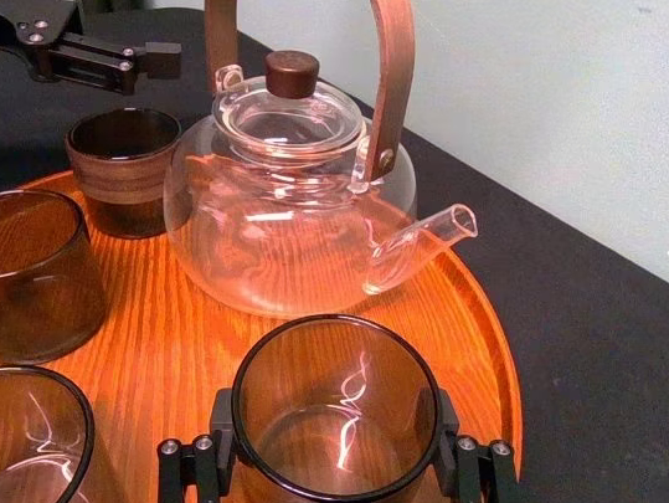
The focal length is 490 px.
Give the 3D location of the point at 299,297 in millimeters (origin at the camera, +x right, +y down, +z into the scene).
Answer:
(-18, 24, 253)

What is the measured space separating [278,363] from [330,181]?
9.3 centimetres

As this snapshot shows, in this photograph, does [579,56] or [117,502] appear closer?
[117,502]

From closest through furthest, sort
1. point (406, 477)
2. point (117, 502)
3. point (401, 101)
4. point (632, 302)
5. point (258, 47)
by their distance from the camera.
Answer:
point (406, 477), point (117, 502), point (401, 101), point (632, 302), point (258, 47)

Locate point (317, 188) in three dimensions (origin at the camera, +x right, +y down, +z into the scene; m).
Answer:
(-0.008, -0.030, 0.234)

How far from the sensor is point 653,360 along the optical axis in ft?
0.930

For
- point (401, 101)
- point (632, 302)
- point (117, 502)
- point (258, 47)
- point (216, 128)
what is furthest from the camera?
point (258, 47)

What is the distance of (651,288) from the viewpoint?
0.333 metres

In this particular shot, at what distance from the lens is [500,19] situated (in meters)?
0.381

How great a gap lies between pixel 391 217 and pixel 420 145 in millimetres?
236

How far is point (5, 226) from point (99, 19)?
1.766 ft

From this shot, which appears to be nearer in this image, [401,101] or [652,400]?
[401,101]

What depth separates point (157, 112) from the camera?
0.322m

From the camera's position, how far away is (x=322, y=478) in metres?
0.185

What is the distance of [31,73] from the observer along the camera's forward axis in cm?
25.4

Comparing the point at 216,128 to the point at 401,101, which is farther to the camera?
the point at 216,128

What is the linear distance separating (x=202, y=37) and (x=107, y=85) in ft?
1.390

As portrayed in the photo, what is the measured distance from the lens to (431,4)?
0.425m

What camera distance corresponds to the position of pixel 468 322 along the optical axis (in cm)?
28.2

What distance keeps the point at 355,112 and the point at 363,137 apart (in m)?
0.023

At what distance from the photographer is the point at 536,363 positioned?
10.76 inches

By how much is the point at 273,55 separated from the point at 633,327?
0.264 meters

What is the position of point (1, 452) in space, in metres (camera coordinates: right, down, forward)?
(-0.131, 0.079, 0.185)
